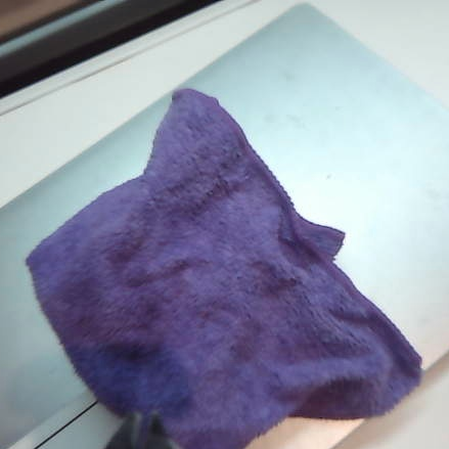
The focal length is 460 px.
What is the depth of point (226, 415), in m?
0.202
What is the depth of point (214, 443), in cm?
20.1
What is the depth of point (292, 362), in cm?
21.2
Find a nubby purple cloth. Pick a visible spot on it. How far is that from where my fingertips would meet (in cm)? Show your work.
Where the fingertips would meet: at (143, 432), depth ≈ 9.5 cm
Nubby purple cloth: at (198, 304), depth ≈ 20.9 cm
Forward = object depth − fingertip depth = 20.9 − 9.5 = 11.4 cm
Right of the fingertips ≈ 1.4 cm
Down from the fingertips ≈ -1.2 cm
Distance = √(forward² + right² + down²) = √(11.4² + 1.4² + (-1.2)²) = 11.5 cm
